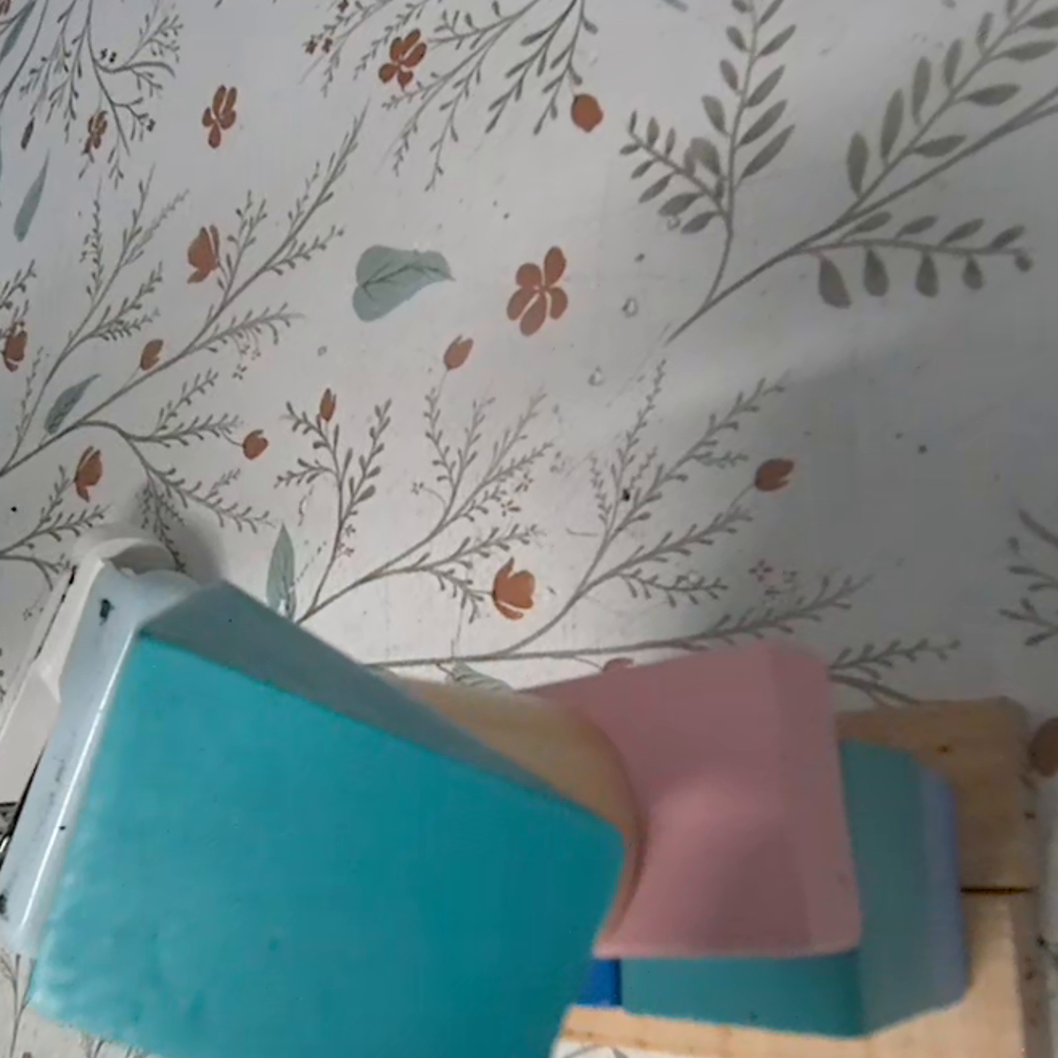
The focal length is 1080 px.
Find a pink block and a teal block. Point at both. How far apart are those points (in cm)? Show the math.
Pink block: pixel (721, 725), depth ≈ 11.3 cm
Teal block: pixel (325, 893), depth ≈ 8.2 cm
Gap in the image plane ≈ 3.9 cm
Depth gap = 11.3 - 8.2 = 3.1 cm
Total distance = sqrt(gap in the image plane^2 + depth gap^2) = sqrt(3.9^2 + 3.1^2) = 5.0 cm
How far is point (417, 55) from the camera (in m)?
0.266
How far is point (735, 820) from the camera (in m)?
0.110
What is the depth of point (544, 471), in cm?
22.5
